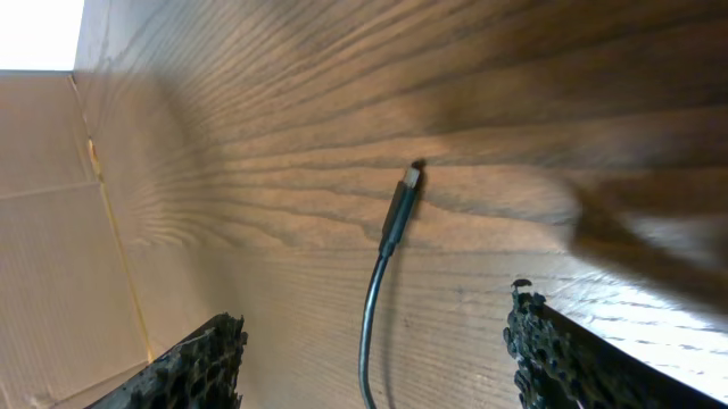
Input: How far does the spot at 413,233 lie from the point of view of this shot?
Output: approximately 0.151m
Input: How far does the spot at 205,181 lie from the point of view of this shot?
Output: approximately 0.309m
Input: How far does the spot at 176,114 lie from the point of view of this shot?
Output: approximately 0.323m
